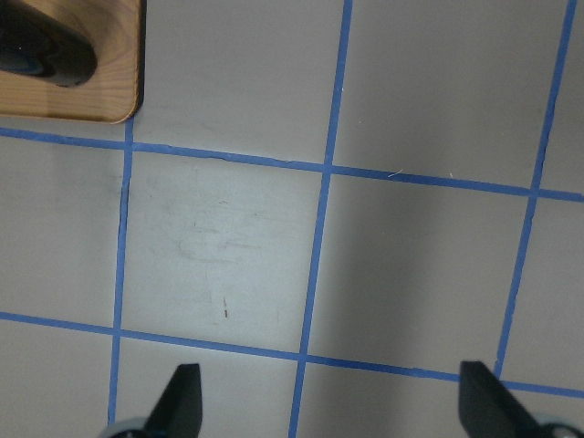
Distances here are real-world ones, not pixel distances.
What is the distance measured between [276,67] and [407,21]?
0.15m

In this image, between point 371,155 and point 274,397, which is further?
point 274,397

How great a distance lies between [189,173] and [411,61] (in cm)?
28.8

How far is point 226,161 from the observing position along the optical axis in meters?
0.50

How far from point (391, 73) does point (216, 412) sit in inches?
18.65

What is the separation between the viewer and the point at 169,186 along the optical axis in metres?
0.51

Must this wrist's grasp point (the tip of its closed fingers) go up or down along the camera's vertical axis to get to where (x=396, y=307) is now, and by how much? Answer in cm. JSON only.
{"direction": "down", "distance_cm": 5.1}

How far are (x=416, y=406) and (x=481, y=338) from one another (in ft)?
0.39

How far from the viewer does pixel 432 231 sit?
0.50 metres

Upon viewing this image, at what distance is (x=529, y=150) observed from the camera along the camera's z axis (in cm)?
48.1

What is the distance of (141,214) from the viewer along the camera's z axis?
20.43 inches

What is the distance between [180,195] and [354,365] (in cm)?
30.2

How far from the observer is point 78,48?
1.517 feet

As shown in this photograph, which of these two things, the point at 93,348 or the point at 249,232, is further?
the point at 93,348

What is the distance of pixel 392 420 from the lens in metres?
0.54

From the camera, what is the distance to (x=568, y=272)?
498 millimetres

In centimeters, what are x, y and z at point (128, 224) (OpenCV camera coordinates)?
(-20.7, 0.7, 52.2)

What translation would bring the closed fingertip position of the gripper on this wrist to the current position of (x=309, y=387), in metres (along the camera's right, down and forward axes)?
(0.006, 0.157, 0.377)

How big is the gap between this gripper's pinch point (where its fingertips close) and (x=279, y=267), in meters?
0.36

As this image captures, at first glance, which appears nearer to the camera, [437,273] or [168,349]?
[437,273]

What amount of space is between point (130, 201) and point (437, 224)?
0.37 m

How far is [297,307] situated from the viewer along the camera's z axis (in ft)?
1.72

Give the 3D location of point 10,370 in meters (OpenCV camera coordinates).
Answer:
(-0.381, 0.203, 0.559)

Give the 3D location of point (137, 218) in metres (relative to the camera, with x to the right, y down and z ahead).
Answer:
(-0.195, 0.000, 0.520)

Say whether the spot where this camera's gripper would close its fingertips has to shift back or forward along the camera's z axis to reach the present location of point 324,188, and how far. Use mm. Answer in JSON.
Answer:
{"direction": "forward", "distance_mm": 341}
